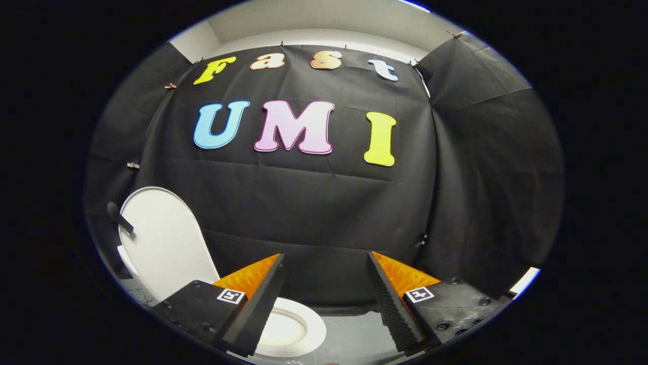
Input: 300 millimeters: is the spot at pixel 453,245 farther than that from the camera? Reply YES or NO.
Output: YES
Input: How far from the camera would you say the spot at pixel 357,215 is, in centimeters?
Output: I'd say 66.4 centimeters.
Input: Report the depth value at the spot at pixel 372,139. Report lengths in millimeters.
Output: It's 670 millimeters away.
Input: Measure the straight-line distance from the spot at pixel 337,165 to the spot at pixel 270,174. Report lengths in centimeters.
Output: I get 28.1 centimeters.
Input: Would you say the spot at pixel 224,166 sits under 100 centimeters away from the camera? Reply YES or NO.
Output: YES
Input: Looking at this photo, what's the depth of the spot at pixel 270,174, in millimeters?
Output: Maybe 645 millimeters.
